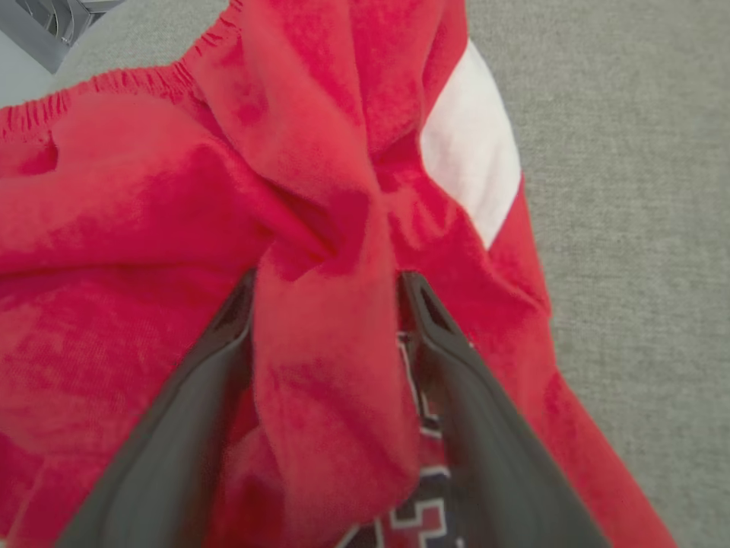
Prompt: Out of point (623, 93) and point (585, 409), which one is the farther away? Answer in JSON.
Response: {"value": "point (623, 93)"}

Prompt: Tell me the distance from the camera to point (722, 328). [millimeters] Answer in JSON.
Response: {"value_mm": 104}

Prompt: distance camera point (516, 157)
[millimeters] Answer in JSON.
Response: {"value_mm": 109}

Prompt: Is point (639, 93) or point (719, 408) the nearer one? Answer in JSON.
Response: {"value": "point (719, 408)"}

Prompt: Please report the distance between the lens and point (475, 138). [millimeters] Answer in JSON.
Response: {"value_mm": 108}

